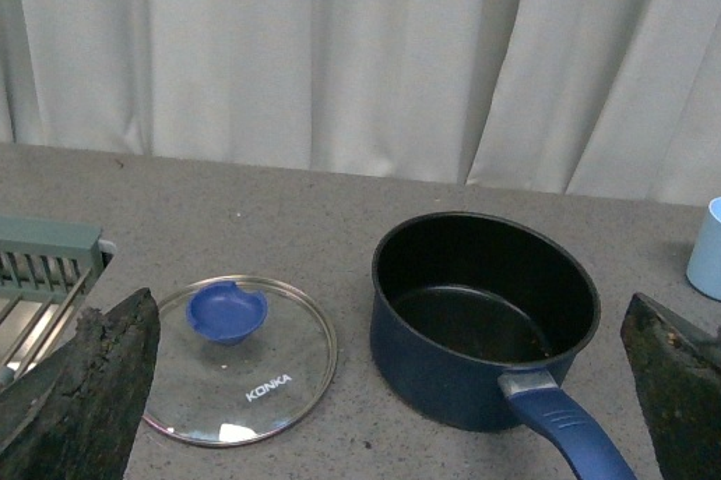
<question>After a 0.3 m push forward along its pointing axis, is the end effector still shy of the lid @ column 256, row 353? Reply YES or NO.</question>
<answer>NO</answer>
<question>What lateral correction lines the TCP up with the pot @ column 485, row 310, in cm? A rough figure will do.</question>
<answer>13 cm right</answer>
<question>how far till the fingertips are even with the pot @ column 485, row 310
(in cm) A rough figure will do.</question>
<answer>32 cm</answer>
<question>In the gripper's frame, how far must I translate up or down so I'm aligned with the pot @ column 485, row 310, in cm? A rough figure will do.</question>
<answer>27 cm down</answer>
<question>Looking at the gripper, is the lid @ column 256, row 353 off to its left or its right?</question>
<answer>Left</answer>
